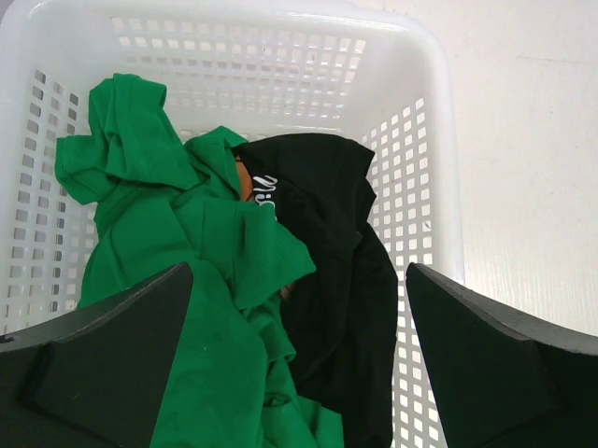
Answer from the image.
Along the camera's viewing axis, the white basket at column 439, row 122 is 226 millimeters out.
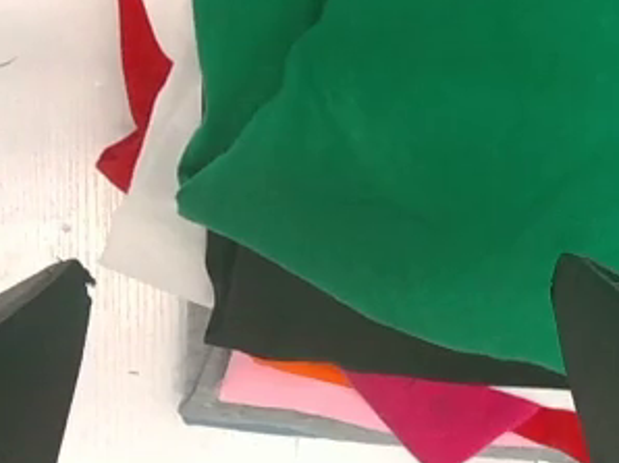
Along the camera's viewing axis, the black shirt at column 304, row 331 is 274 millimeters out.
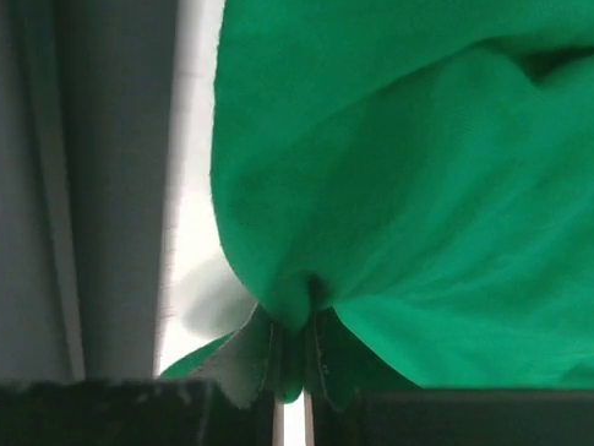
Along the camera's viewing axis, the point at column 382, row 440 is 31 millimeters out.
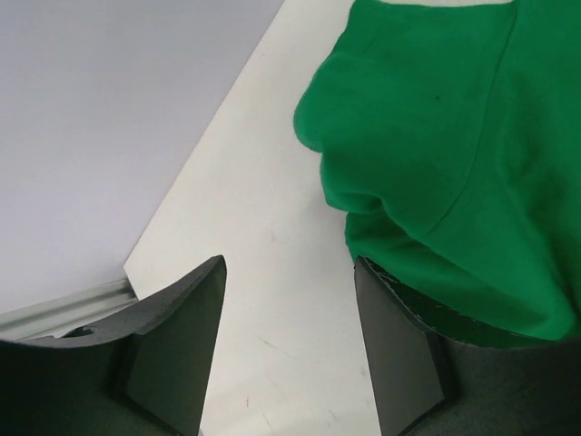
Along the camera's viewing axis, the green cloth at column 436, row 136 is 150 millimeters out.
